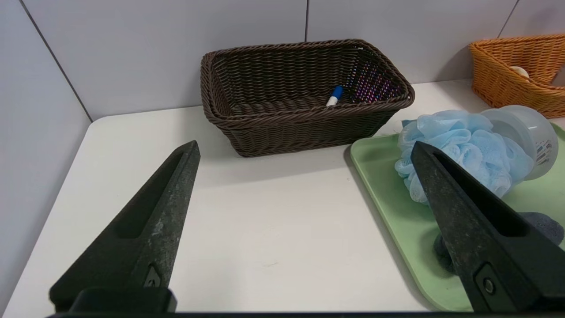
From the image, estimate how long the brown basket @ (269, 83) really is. 0.294 m
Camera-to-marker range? 0.538 m
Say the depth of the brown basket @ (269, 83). 0.525 m
